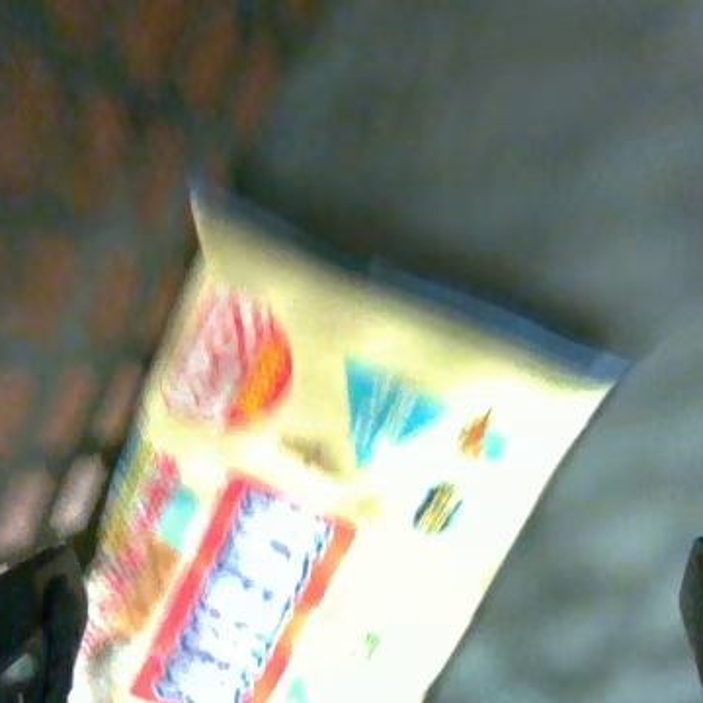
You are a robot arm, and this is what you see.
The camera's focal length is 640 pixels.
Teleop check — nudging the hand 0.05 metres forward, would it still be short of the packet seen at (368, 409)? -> yes
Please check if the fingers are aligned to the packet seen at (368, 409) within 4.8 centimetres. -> yes
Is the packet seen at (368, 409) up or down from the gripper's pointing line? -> down
